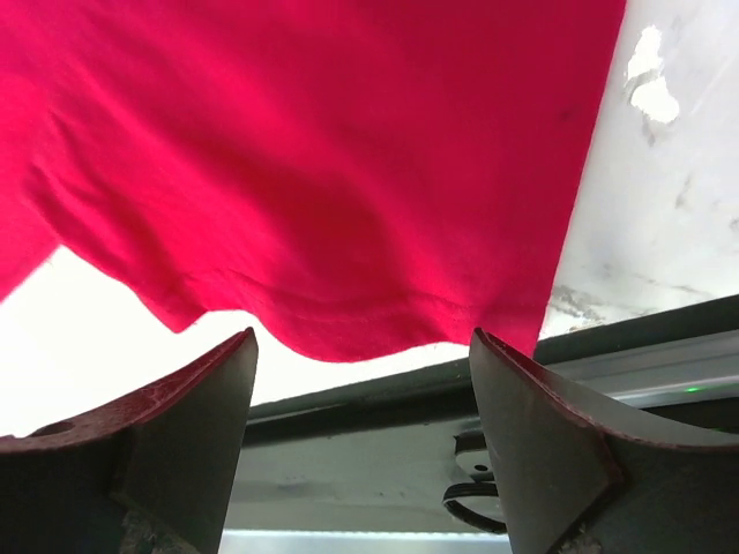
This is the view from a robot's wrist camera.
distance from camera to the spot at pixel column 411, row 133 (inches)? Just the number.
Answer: 4.5
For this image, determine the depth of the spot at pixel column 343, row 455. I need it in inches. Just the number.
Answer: 10.0
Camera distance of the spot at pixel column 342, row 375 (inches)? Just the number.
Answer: 8.1
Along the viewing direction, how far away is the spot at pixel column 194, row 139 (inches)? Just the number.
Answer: 5.2
